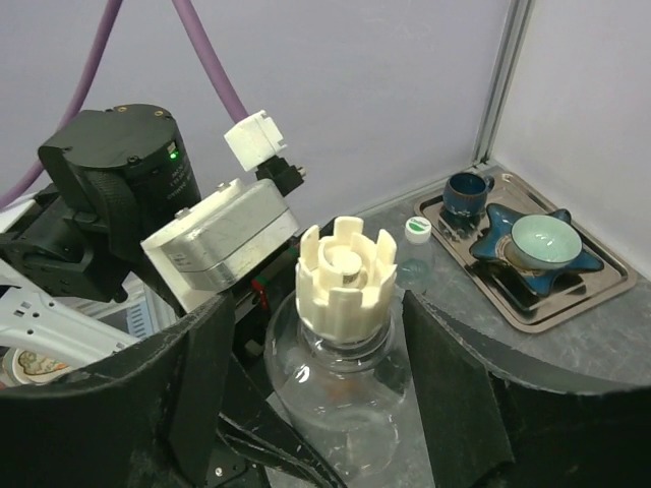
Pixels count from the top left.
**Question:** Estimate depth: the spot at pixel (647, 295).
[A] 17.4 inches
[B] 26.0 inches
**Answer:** [B]

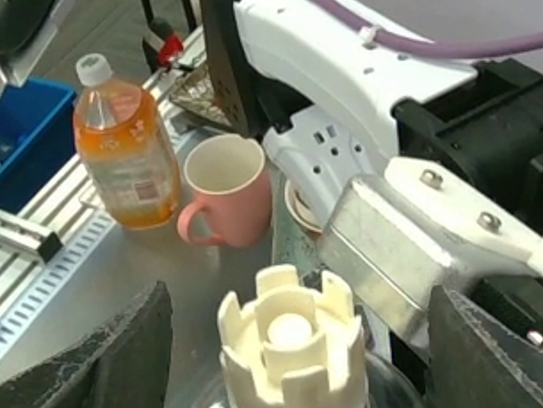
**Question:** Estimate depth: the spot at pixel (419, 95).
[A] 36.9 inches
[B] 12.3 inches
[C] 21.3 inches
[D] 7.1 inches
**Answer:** [B]

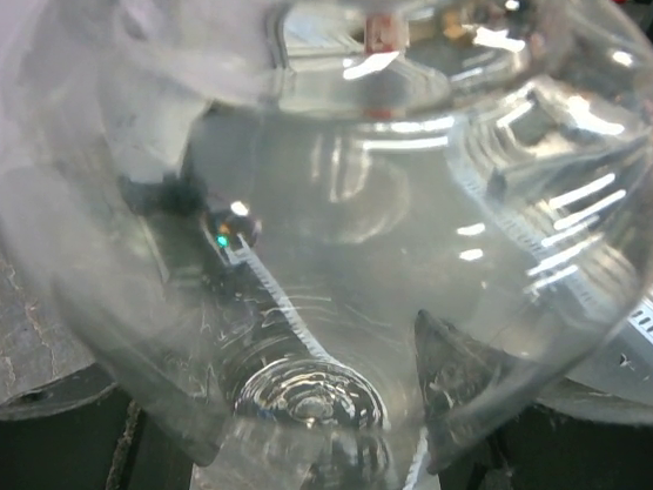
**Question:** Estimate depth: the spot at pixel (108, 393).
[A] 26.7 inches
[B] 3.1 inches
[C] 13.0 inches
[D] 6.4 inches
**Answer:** [B]

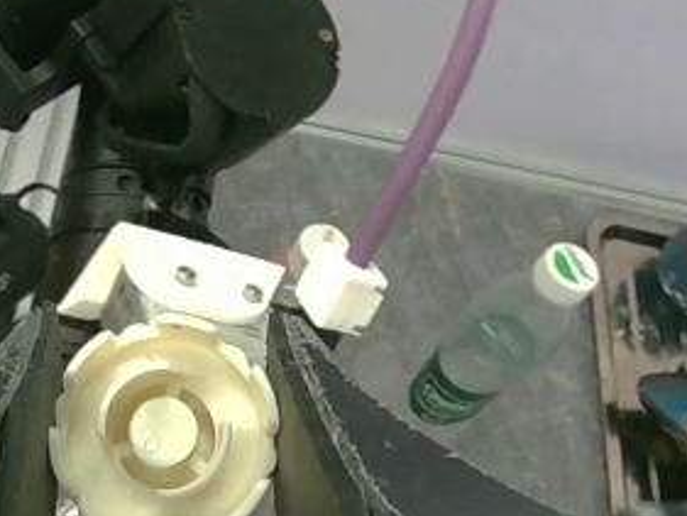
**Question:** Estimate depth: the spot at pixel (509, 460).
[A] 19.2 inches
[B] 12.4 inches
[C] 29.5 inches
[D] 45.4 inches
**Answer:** [C]

